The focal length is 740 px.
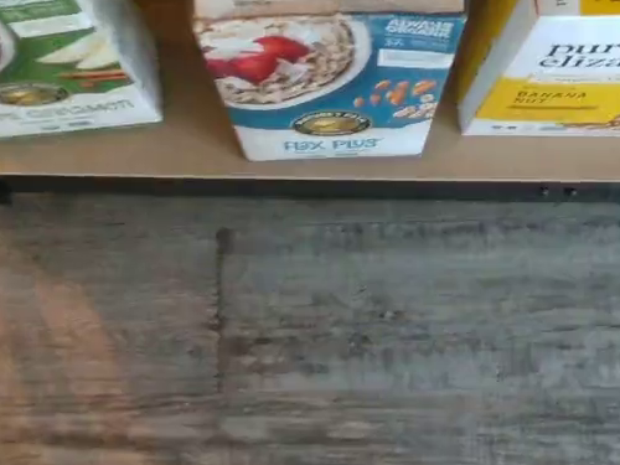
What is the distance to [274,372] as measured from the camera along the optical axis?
23.28 inches

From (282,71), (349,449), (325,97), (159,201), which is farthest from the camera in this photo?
(159,201)

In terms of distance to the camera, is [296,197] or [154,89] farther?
[296,197]

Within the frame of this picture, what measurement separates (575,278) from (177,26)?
361 mm

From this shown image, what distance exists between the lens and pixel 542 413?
0.58m

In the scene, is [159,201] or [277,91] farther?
[159,201]

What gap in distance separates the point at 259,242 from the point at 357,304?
0.309 feet

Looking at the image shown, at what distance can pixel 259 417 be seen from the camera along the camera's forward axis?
587 mm

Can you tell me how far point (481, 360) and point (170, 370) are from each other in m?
0.25

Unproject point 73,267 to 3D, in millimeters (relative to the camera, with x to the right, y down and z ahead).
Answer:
(-191, 28, 614)

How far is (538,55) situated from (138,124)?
0.941 feet

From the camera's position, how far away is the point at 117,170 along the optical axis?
1.780 feet

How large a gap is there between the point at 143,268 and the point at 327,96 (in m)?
0.26

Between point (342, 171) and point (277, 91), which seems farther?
point (342, 171)

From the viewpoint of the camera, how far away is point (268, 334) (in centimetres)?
59.6

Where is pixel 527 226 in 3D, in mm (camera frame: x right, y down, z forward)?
(175, -5, 599)

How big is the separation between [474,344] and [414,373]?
0.174ft

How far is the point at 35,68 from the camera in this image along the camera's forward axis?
43.0cm

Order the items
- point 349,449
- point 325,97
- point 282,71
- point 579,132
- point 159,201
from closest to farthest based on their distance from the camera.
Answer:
point 282,71
point 325,97
point 579,132
point 349,449
point 159,201

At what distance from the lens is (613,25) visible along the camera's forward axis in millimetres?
342

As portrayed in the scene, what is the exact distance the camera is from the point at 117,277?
61.0 cm

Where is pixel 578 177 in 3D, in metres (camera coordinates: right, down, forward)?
(0.191, -0.039, 0.531)

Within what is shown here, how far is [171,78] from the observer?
54.8 centimetres
